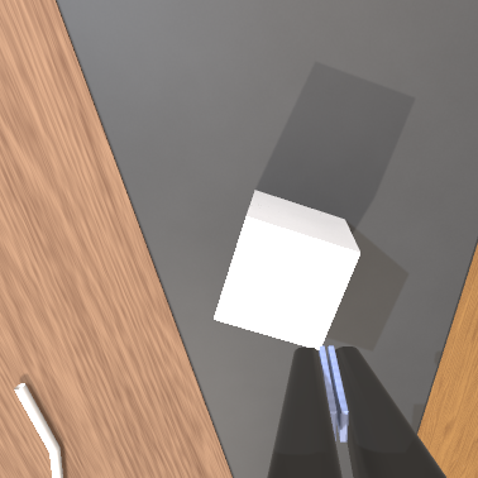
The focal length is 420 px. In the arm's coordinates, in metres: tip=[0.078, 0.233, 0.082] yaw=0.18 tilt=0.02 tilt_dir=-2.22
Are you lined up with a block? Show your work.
Block: pixel (287, 271)
Where the gripper would land: (313, 270)
Gap right in the picture ≈ -0.009 m
Gap up in the picture ≈ 0.000 m
Picture right, in the arm's axes = (cos(yaw), sin(yaw)) = (cos(0.18), sin(0.18)) = (0.984, 0.179)
Picture up, in the arm's axes = (-sin(yaw), cos(yaw)) = (-0.179, 0.984)
Move = gap right × picture right + gap up × picture up = -0.009 × (0.984, 0.179) + 0.000 × (-0.179, 0.984) = (-0.009, -0.002) m
Target = tip + move = (0.078, 0.233) + (-0.009, -0.002) = (0.069, 0.231) m
Distance to move = √((-0.009)² + (-0.002)²) = 0.009 m
Lined up (within 0.02 m)? 0.009 < 0.02, so yes
